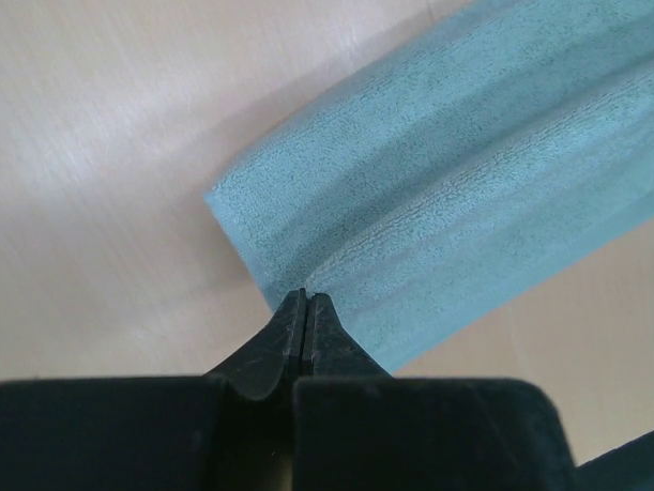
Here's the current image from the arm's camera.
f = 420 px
- farther target (the surface at (323, 320), the rolled teal cloth at (461, 195)): The rolled teal cloth at (461, 195).
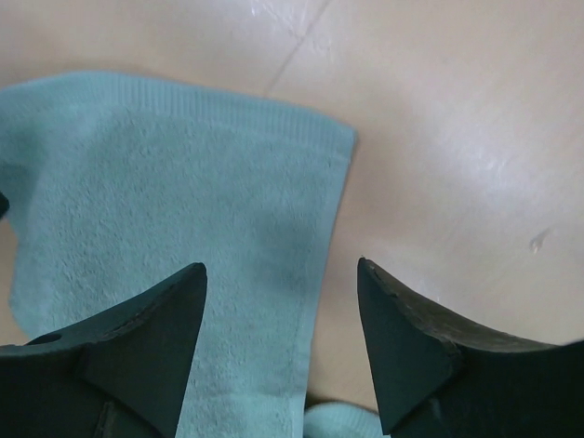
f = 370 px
- farther target (the surface at (69, 424), the surface at (389, 24)): The surface at (389, 24).
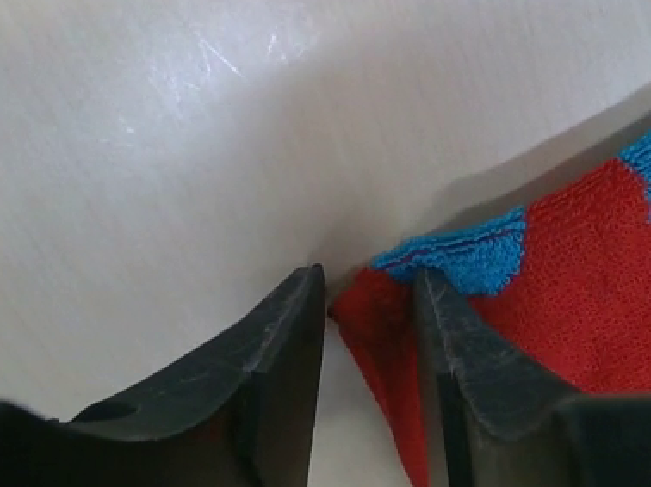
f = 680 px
- farther target (the surface at (95, 302), the surface at (257, 339)): The surface at (95, 302).
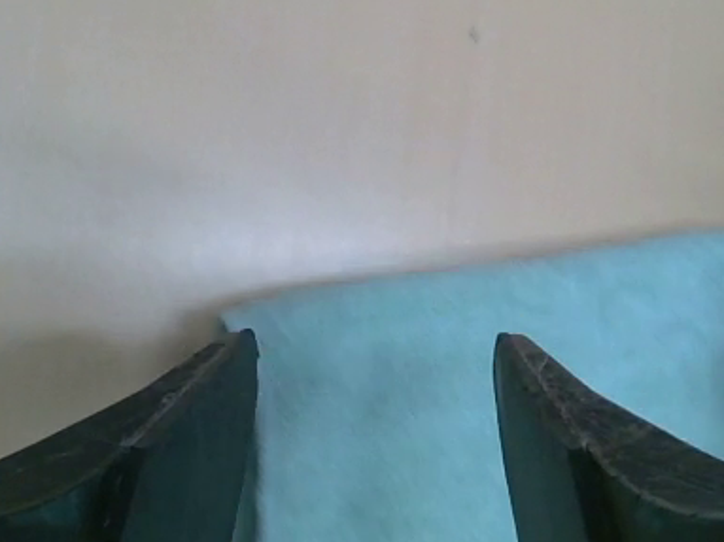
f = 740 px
- farther target (the surface at (123, 133), the surface at (399, 267)): The surface at (399, 267).
